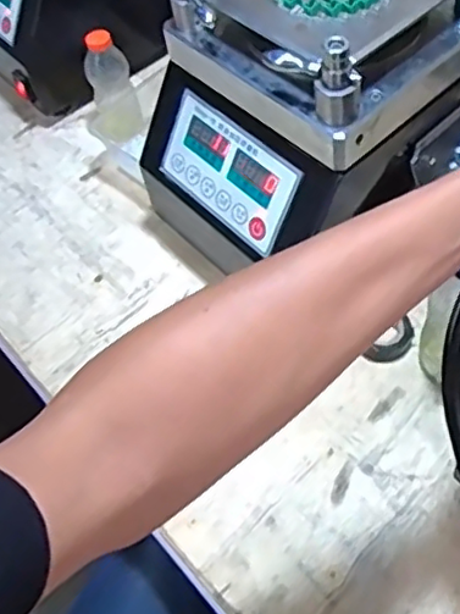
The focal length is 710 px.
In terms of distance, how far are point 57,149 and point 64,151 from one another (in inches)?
0.47

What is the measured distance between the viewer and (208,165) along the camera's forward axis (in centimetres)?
63.6

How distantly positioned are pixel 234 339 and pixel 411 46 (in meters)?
0.349

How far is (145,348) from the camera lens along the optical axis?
322mm

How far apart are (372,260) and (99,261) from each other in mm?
484

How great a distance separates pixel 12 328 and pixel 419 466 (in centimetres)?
41.6

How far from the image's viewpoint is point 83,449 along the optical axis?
0.991 feet

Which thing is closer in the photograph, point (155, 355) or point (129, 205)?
point (155, 355)

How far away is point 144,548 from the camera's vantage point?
0.710m

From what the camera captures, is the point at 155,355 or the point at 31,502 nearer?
the point at 31,502

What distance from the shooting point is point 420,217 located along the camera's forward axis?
1.138 ft

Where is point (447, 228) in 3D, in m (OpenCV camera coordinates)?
(0.110, -0.040, 0.349)

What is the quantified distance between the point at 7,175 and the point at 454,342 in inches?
24.00

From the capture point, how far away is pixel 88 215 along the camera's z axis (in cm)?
80.5

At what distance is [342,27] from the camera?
517 millimetres

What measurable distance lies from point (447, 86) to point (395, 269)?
0.291 m

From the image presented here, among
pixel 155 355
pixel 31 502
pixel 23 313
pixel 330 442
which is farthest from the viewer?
pixel 23 313

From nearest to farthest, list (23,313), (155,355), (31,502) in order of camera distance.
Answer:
(31,502) → (155,355) → (23,313)

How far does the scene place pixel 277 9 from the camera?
53.5 cm

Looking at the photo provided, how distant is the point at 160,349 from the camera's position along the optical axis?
0.320 metres

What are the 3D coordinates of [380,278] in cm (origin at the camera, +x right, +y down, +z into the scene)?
(7.4, -1.5, 34.4)

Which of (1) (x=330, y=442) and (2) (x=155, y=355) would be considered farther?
(1) (x=330, y=442)

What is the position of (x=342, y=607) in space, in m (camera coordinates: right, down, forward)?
(0.086, 0.217, 0.575)
